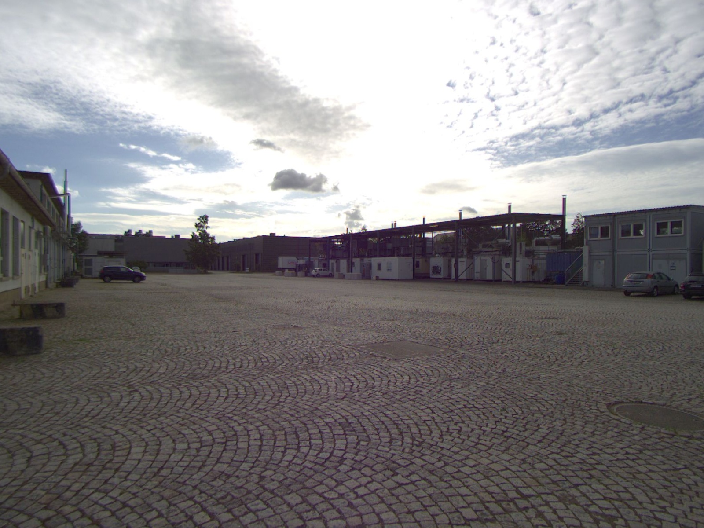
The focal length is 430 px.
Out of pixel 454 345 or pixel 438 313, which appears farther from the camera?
pixel 438 313

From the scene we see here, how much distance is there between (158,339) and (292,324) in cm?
349

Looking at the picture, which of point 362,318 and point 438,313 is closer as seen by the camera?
point 362,318

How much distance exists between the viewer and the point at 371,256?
61160 millimetres

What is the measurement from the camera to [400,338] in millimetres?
8474

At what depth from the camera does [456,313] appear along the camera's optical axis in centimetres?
1323

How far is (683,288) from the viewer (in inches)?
987

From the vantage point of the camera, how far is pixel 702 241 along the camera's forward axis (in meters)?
30.9

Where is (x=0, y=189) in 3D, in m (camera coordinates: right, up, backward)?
(-11.64, 2.36, -13.78)

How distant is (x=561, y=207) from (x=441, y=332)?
1810 inches

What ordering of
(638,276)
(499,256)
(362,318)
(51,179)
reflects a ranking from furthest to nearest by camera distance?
(499,256) → (51,179) → (638,276) → (362,318)

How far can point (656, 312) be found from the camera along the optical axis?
13660 millimetres

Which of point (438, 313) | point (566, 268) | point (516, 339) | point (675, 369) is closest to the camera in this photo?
point (675, 369)

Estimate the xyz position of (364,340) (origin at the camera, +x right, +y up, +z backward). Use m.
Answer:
(0.24, -1.38, -8.15)

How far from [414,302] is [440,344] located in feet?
29.6

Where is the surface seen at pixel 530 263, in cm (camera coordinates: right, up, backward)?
(1884, 4, -4692)

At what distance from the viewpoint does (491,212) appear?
46447 mm

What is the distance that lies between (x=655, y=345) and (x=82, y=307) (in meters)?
15.1

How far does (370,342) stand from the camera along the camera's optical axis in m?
8.11

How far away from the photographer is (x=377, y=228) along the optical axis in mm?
64267

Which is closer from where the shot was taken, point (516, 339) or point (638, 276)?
point (516, 339)

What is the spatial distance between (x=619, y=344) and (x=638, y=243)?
3084cm

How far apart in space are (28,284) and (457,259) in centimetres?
4378
